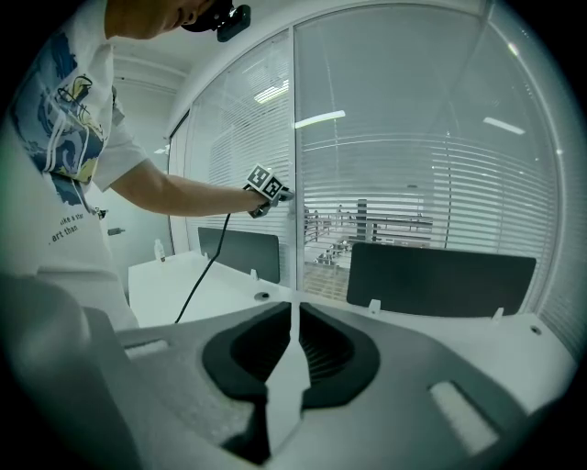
Which is closer to where the photo was taken from, point [314, 108] or point [393, 307]?
A: point [314, 108]
B: point [393, 307]
B

Estimate the camera's range to point [329, 253].
A: 52 cm
B: 34 cm
A

How far does the camera sit from point [327, 202]?
A: 12 cm
B: 6 cm
C: 25 cm
D: 50 cm
D

